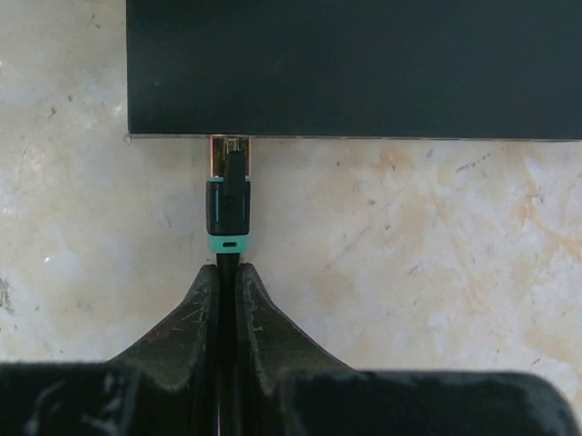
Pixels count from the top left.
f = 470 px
**Question:** what's the real distance the point at 156,55 to the point at 17,55
I need it in mm. Roughly is fine. Tell me briefly.
**Answer:** It comes to 44 millimetres.

**Question:** Is the point at 63,231 less than 200 millimetres from the camera? True or false?
**Answer:** True

**Question:** Depth to the point at 17,55, please. I need it in mm. Roughly is fine. Tell me briefly.
**Answer:** Its depth is about 125 millimetres.

**Question:** Estimate the distance between the camera and the point at 327,115. I need it in mm. Roughly is fine. Tell me briefly.
**Answer:** 131 millimetres from the camera.

